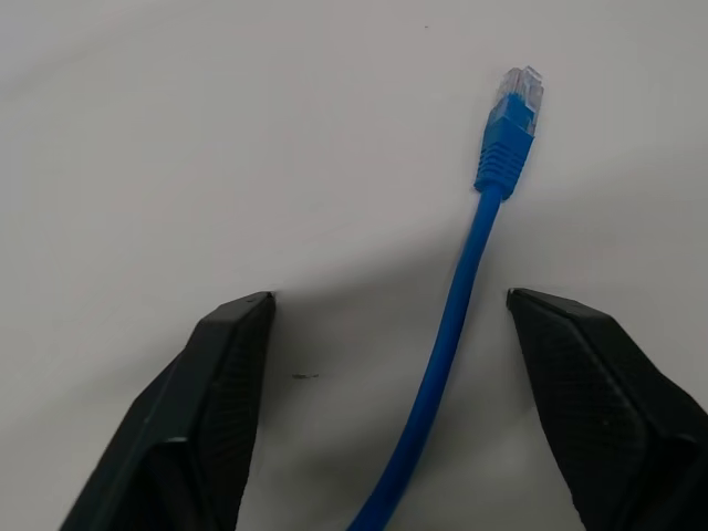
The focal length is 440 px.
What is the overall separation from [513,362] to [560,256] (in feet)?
0.09

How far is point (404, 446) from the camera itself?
8.4cm

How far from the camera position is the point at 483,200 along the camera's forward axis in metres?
0.10

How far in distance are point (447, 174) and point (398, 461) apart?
69 millimetres

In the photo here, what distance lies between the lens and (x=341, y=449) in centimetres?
8.9

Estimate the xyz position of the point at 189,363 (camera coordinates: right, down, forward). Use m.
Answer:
(-0.025, 0.015, 0.067)

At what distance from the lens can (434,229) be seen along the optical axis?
0.10 metres

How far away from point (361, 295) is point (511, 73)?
7.2 centimetres

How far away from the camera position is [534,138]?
0.11 metres

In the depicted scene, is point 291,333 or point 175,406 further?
point 291,333

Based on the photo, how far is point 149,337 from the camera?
100 mm

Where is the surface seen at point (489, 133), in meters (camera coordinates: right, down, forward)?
(0.035, -0.033, 0.108)

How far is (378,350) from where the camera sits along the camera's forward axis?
0.315 feet

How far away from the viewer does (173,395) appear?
2.46 inches

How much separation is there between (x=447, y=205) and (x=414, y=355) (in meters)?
0.04

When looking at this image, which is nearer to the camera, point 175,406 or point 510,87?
point 175,406
